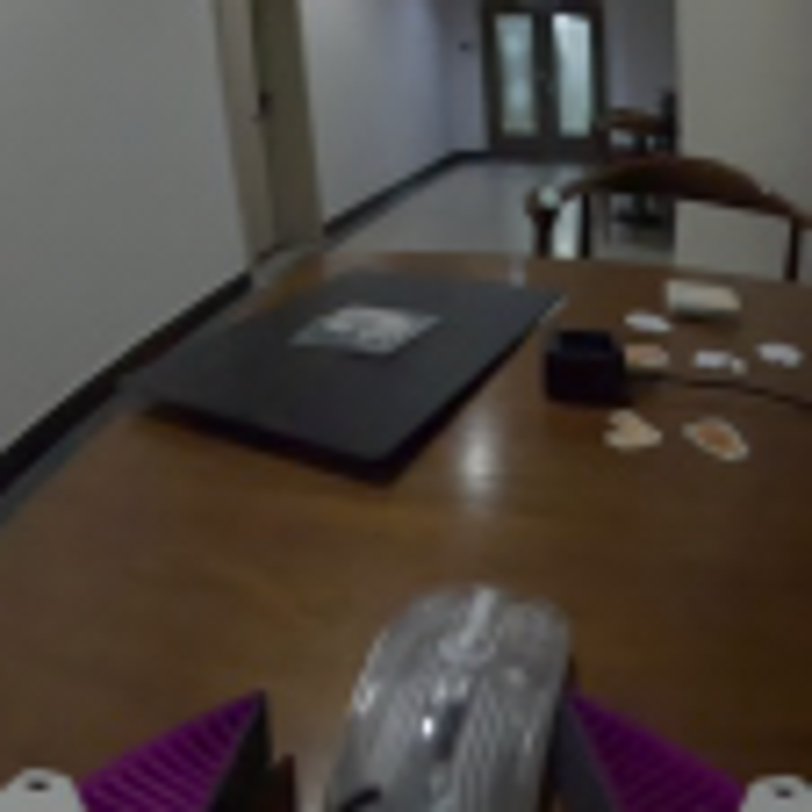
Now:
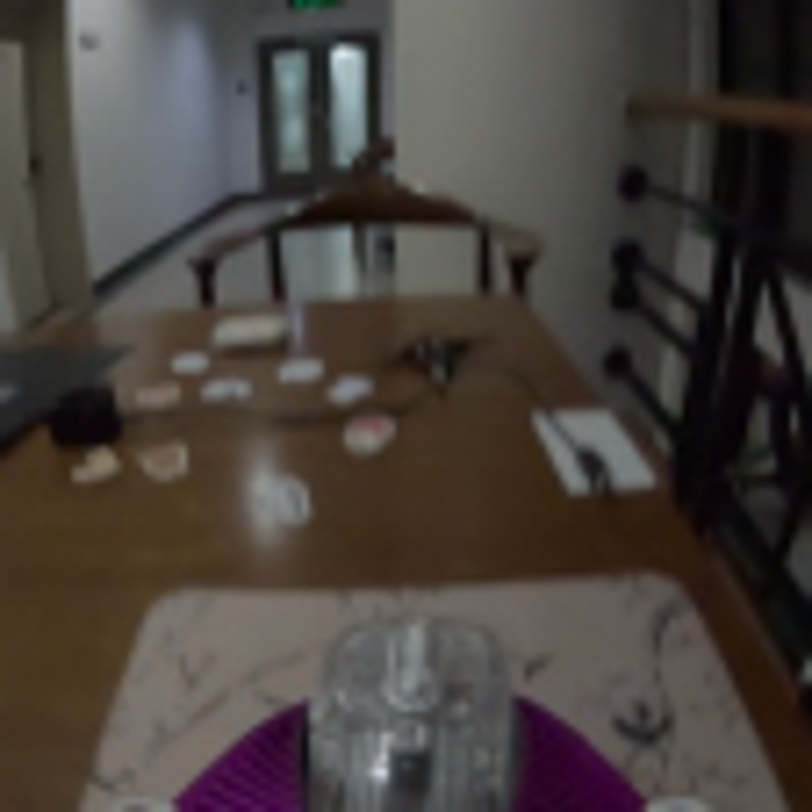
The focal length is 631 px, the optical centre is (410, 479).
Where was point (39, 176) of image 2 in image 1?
[268, 114]
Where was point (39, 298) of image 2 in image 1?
[268, 234]
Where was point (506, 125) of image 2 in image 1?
[803, 117]
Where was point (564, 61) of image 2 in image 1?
out of view
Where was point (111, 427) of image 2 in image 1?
[617, 387]
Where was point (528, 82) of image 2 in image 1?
out of view
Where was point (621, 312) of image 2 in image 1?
out of view
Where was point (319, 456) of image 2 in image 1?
out of view
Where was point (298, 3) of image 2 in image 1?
out of view
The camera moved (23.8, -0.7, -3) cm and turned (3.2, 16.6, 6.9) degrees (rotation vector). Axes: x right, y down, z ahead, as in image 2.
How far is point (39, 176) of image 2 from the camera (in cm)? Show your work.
Match in image 1: (268, 114)
Lens distortion: too large to triangulate
Estimated depth ≈ 294.6 cm
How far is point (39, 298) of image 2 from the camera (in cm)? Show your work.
Match in image 1: (268, 234)
Lens distortion: too large to triangulate
Estimated depth ≈ 323.4 cm
